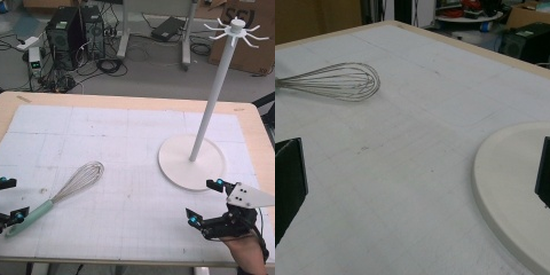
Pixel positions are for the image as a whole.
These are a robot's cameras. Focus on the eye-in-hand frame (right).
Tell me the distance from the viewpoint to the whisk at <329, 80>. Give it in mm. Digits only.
423
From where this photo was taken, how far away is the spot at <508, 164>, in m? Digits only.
0.257
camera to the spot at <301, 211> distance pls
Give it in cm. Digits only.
21.7
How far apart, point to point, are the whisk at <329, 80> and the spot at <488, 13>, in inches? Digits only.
112.0
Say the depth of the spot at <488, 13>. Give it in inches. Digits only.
109.4
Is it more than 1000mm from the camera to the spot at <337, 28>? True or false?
true
